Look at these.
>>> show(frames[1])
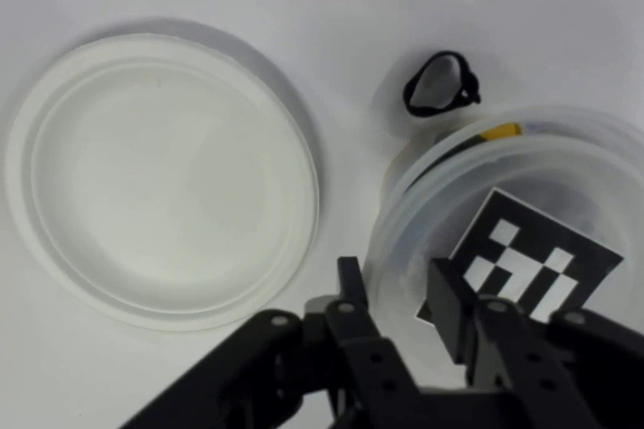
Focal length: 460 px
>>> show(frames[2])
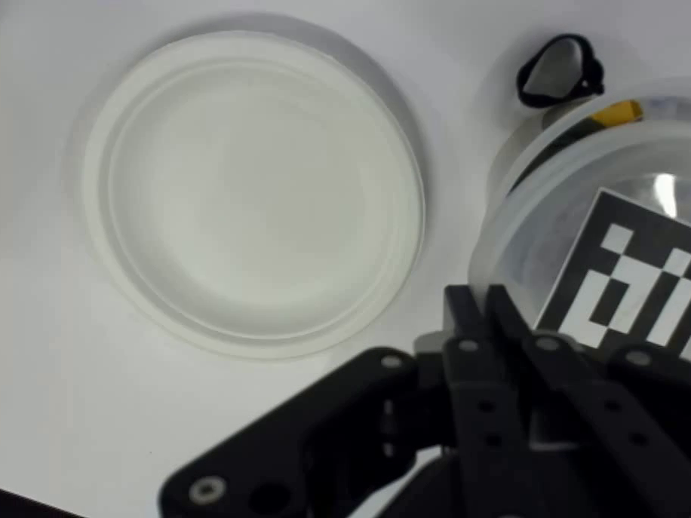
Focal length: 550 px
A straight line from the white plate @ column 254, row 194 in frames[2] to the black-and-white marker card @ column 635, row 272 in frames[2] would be 0.157 m long.
